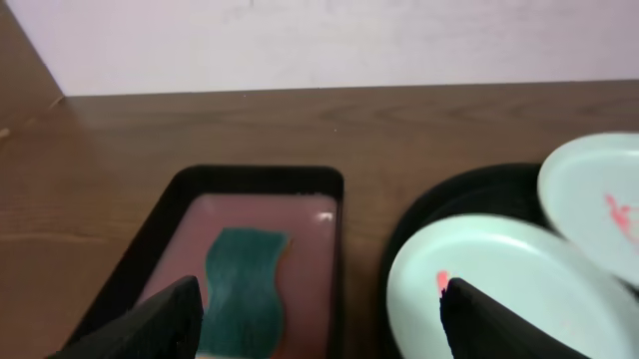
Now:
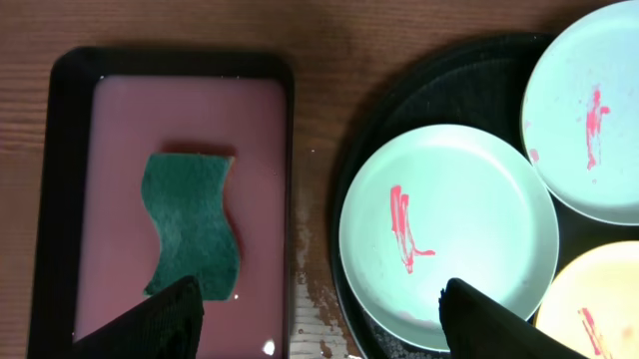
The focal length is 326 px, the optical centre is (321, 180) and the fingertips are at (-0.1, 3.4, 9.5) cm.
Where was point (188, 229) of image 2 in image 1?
[240, 285]
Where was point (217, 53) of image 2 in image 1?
[288, 168]
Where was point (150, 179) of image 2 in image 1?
[216, 247]
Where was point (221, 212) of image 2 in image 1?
[271, 281]
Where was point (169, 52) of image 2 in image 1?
[256, 168]
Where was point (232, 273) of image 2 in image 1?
[273, 334]
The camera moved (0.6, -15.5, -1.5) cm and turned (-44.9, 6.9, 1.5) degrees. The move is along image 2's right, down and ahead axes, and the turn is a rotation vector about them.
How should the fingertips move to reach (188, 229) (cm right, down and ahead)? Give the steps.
In image 1: (240, 285)
Lens distortion: small
Without the rotation = (240, 285) rotated by (44.9, -6.9, -1.5) degrees = (187, 15)
Parallax in y = 15 - 229 = -214 px
Pixels from centre = 15 - 180 = -165 px
Depth = (focal length * move down - pixels from centre * move ahead) / parallax = (326 * (-15.5) - (-165) * (-1.5)) / (-214) = (-5053 - 247.5) / (-214) = -5300.5 / (-214) = 24.8 cm
Right of the camera = (x - centre x) * depth / focal length = (188 - 321) * 24.8 / 326 = -10.1 cm
Down from the camera = (y - centre y) * depth / focal length = (229 - 180) * 24.8 / 326 = 3.7 cm
Offset = (right, down, depth) - fingertips = (-10.1, 3.7, 24.8) - (-0.1, 3.4, 9.5) = (-10.0, 0.3, 15.3) cm
Between the fingers? no
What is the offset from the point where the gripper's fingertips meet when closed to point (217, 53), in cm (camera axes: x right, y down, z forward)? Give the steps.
In image 1: (288, 168)
Lens distortion: small
Without the rotation = (288, 168) rotated by (44.9, -6.9, -1.5) degrees = (214, -173)
Parallax in y = -173 - 53 = -226 px
Pixels from centre = -173 - 180 = -353 px
Depth = (focal length * move down - pixels from centre * move ahead) / parallax = (326 * (-15.5) - (-353) * (-1.5)) / (-226) = (-5053 - 529.5) / (-226) = -5582.5 / (-226) = 24.7 cm
Right of the camera = (x - centre x) * depth / focal length = (217 - 321) * 24.7 / 326 = -7.9 cm
Down from the camera = (y - centre y) * depth / focal length = (53 - 180) * 24.7 / 326 = -9.6 cm
Offset = (right, down, depth) - fingertips = (-7.9, -9.6, 24.7) - (-0.1, 3.4, 9.5) = (-7.8, -13.0, 15.2) cm
Between the fingers? no
